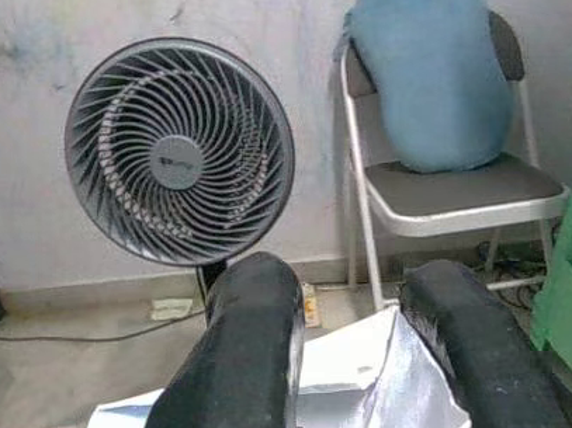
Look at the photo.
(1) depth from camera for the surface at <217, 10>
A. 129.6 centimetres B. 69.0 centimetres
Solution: A. 129.6 centimetres
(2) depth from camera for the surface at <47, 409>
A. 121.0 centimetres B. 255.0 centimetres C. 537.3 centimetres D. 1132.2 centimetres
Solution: A. 121.0 centimetres
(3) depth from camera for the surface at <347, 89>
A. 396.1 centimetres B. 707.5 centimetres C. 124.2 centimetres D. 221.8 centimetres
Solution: C. 124.2 centimetres
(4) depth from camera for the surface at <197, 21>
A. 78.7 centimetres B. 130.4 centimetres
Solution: B. 130.4 centimetres
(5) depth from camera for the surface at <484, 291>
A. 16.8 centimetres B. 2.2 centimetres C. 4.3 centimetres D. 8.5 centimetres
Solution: D. 8.5 centimetres
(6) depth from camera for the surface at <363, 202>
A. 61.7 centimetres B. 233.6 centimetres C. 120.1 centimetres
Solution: C. 120.1 centimetres
